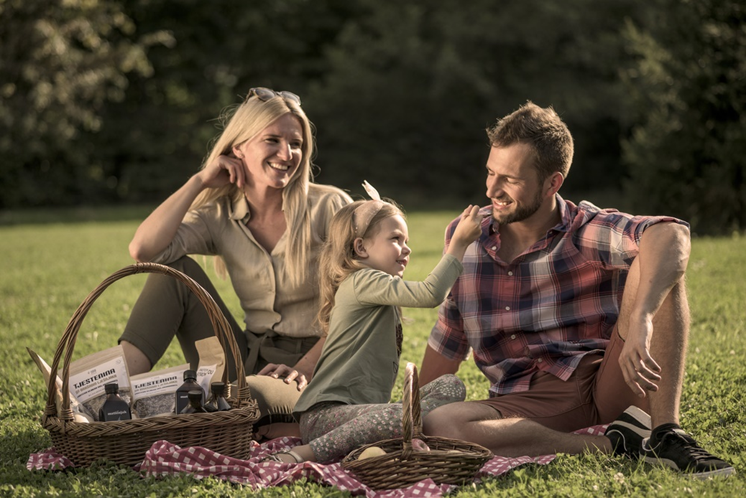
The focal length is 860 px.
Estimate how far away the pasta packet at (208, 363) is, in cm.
406.2
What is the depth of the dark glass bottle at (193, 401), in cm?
373.0
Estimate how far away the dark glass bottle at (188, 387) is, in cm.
379.7
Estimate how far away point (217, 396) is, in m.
3.80
